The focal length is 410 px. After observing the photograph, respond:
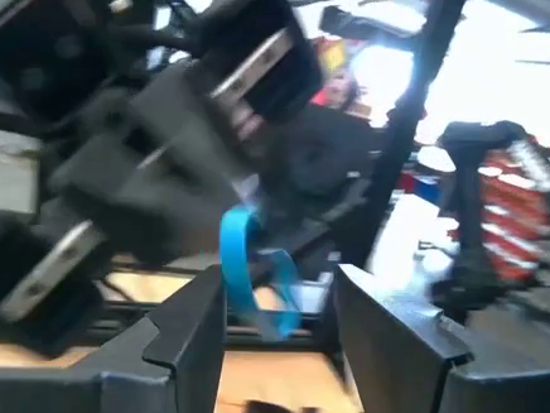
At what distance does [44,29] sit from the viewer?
0.489 ft

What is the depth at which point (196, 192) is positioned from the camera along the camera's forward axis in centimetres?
13.2

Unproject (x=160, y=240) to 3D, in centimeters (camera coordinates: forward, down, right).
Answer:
(15.3, 1.3, -4.4)

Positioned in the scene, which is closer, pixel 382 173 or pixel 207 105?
pixel 207 105

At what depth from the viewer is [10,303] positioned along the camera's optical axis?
15.2 centimetres

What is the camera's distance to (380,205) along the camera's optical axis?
542 mm

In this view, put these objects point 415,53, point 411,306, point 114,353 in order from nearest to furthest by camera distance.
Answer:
point 114,353, point 411,306, point 415,53

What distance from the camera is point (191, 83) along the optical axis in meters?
0.157

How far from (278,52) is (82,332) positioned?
0.155 m

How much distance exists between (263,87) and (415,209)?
3.710 meters

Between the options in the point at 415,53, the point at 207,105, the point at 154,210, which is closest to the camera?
the point at 154,210

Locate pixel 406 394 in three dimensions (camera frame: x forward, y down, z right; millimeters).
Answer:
(72, 33, 23)

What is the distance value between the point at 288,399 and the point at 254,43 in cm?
43.1

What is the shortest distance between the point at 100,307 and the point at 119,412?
0.155m

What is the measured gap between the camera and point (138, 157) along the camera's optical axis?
16.5 centimetres

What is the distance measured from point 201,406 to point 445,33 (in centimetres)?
51.7

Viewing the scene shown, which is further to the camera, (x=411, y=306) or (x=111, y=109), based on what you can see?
(x=111, y=109)

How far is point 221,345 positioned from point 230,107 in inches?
4.60

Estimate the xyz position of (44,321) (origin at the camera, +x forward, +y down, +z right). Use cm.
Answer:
(16.7, 4.9, -9.9)

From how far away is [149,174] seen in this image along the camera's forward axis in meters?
0.142

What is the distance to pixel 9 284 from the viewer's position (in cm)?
15.2

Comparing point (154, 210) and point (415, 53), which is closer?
point (154, 210)

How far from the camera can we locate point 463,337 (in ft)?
0.224
